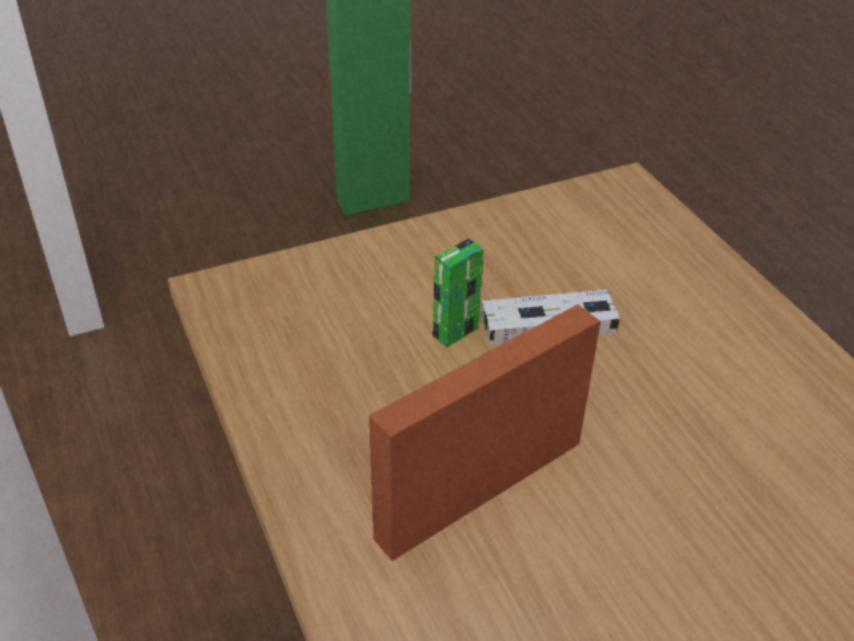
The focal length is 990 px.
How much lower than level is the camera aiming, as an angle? 41°
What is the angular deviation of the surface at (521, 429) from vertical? 0°
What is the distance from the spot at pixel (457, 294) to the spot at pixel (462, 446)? 25.3 centimeters
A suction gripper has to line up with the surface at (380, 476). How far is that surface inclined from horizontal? 90°
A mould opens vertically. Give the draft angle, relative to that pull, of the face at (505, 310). 90°
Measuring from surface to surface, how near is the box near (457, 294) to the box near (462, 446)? 16.6 centimeters
